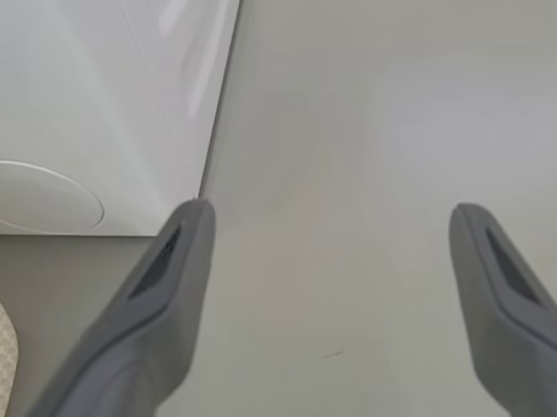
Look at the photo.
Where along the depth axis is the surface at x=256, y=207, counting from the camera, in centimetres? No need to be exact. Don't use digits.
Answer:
fifty-three centimetres
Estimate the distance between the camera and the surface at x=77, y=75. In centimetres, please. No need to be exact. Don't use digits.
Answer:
thirty-four centimetres
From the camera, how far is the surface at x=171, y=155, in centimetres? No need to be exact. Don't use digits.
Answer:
forty-six centimetres
